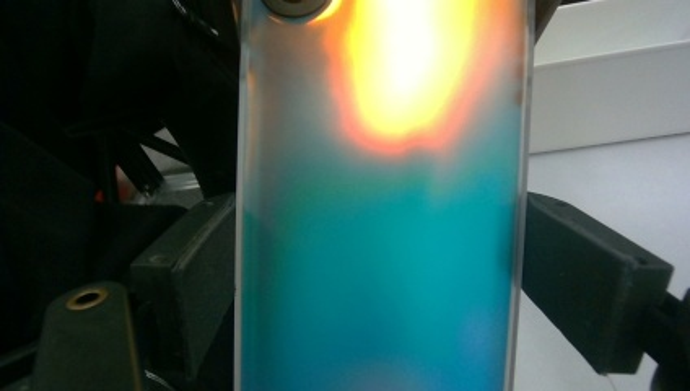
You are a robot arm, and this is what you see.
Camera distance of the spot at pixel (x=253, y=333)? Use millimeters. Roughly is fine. About 83 millimetres.
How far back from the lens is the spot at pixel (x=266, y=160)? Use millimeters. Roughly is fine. About 80 millimetres.
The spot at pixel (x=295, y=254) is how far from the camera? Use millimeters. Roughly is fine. About 80 millimetres.
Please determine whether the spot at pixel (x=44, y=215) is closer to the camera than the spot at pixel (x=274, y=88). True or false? False.
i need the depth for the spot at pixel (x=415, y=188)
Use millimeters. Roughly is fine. About 78 millimetres.
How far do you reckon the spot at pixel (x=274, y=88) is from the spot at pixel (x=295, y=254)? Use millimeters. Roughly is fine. About 38 millimetres.
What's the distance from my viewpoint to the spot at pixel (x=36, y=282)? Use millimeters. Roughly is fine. About 256 millimetres.
